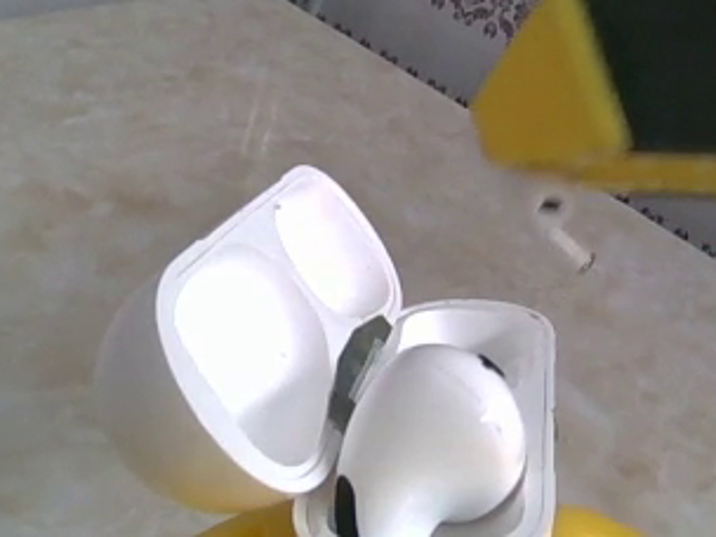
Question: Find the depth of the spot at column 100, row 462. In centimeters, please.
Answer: About 39.8 cm.

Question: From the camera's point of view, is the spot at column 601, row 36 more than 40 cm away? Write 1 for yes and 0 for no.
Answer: 0

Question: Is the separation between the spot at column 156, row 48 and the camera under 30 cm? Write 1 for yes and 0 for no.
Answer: 0

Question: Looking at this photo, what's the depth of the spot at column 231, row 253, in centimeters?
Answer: About 8.7 cm.

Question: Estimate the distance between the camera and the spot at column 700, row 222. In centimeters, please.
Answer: About 76.8 cm.

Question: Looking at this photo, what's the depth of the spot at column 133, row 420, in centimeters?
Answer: About 7.3 cm.

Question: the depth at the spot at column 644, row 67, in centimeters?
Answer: About 15.8 cm.

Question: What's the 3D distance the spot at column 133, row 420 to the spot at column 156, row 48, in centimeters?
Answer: About 67.6 cm.

